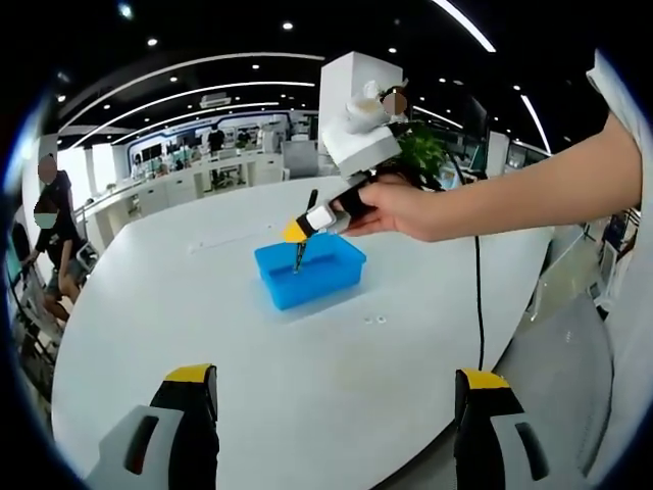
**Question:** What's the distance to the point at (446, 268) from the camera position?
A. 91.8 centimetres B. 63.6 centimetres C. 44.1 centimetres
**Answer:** C

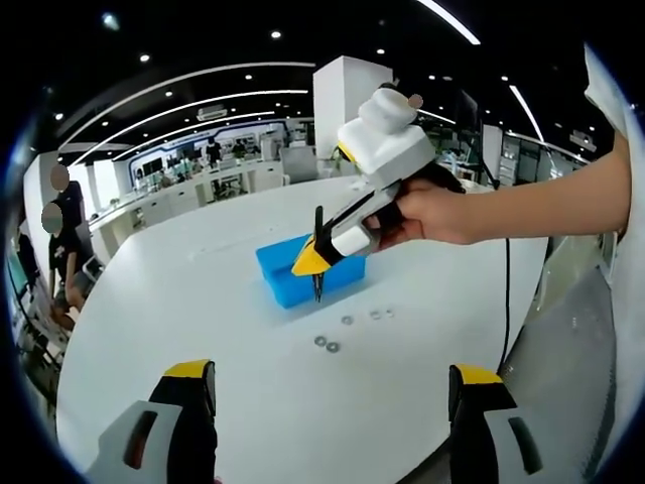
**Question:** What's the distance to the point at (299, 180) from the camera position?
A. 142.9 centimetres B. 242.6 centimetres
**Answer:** B

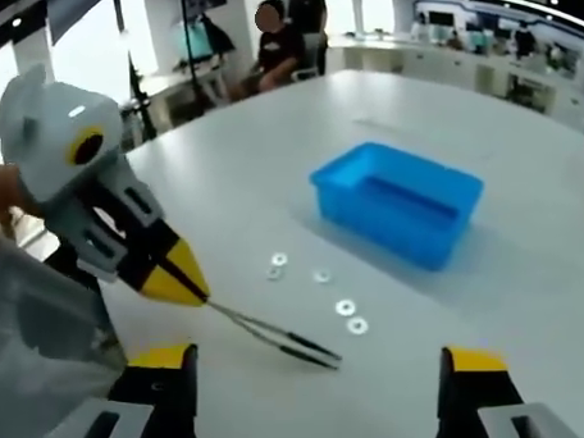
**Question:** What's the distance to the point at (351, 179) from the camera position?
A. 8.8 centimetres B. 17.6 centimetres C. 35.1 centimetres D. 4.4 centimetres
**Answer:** C

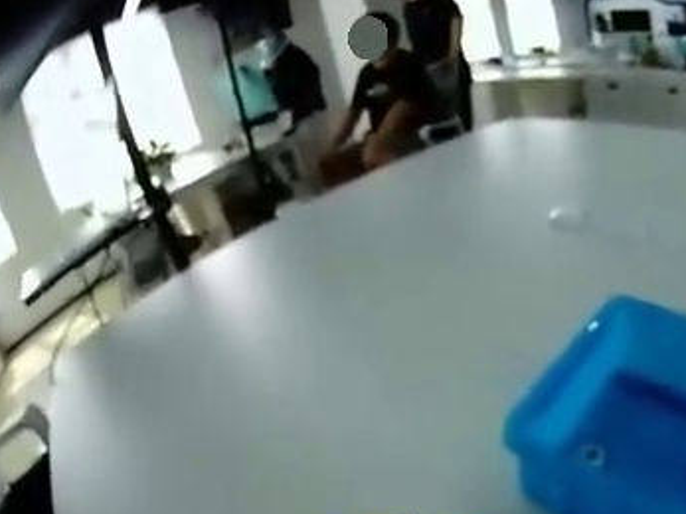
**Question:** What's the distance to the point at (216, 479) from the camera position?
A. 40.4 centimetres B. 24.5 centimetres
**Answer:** B

